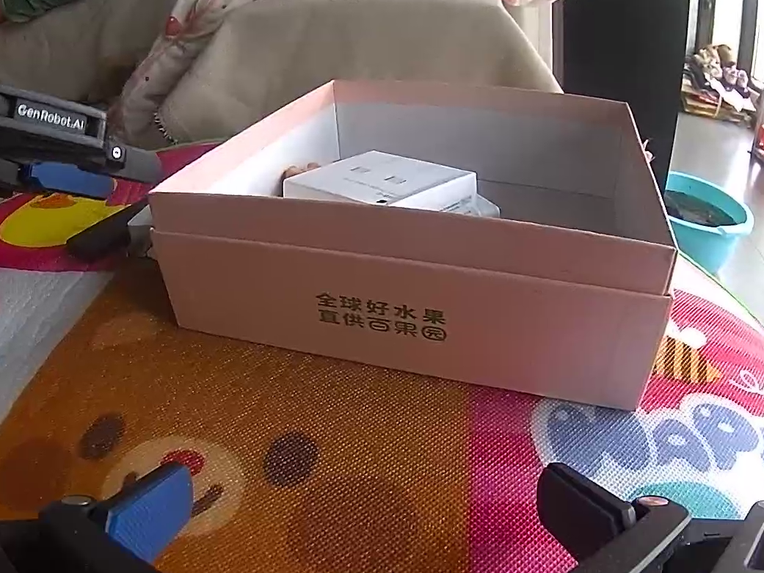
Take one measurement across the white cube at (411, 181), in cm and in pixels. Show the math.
Actual size ≈ 8.6 cm
Opposite edges: (304, 172), (477, 188)
Apparent size = √((477 − 304)² + (188 − 172)²) = 174 px
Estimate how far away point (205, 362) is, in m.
0.224
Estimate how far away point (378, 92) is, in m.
0.336
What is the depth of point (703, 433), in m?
0.174
